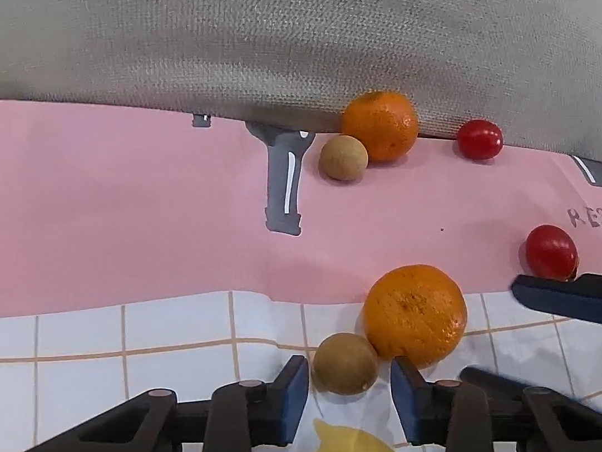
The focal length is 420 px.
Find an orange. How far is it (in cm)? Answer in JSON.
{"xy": [413, 309], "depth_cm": 16.8}
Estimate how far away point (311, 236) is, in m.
0.206
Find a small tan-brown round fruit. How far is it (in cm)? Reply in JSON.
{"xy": [345, 362], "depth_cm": 16.2}
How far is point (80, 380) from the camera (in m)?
0.141
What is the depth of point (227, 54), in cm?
21.2
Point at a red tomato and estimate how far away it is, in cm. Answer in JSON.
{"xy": [478, 138], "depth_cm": 26.6}
